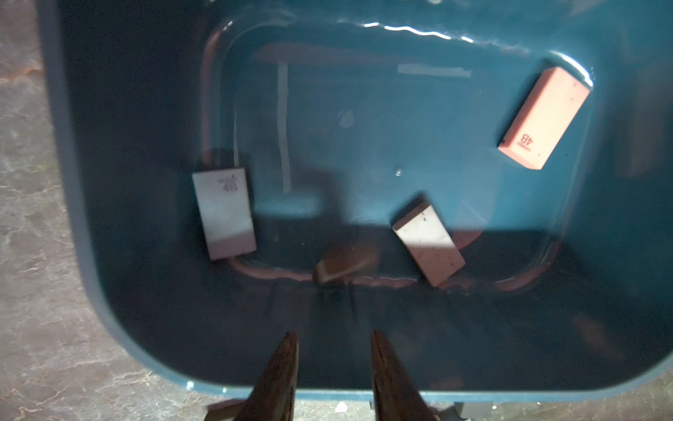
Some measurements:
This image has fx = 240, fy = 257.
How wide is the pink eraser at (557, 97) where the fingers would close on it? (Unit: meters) 0.026 meters
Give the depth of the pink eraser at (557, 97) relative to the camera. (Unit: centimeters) 12.5 centimeters
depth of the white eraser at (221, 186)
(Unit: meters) 0.122 meters
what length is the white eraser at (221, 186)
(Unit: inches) 1.7 inches
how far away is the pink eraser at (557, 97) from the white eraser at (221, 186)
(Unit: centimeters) 18.2 centimeters
